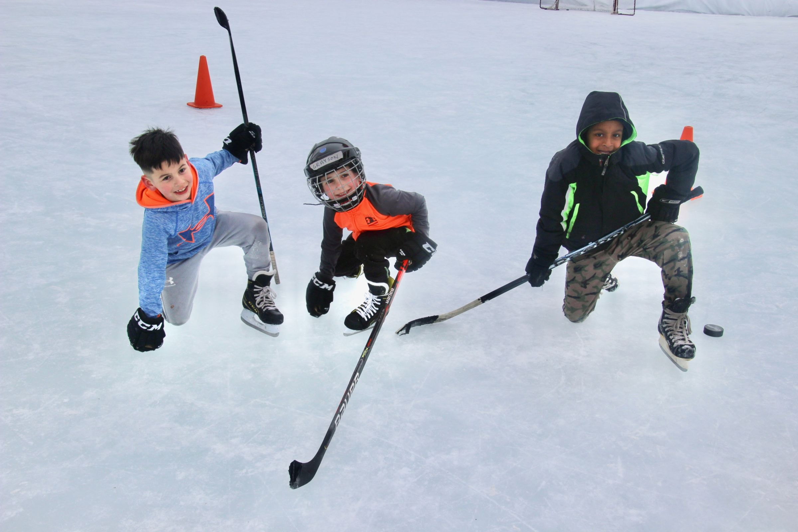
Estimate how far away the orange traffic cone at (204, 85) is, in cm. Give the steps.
Endpoints: (204, 56), (191, 106)
Real span ≈ 37.2 cm
Span in pixels = √((204 − 191)² + (106 − 56)²) = 52 px
Focal length ≈ 620 px
Depth = focal length × real span ÷ span in pixels = 620 × 37.2 ÷ 52 = 443.5 cm
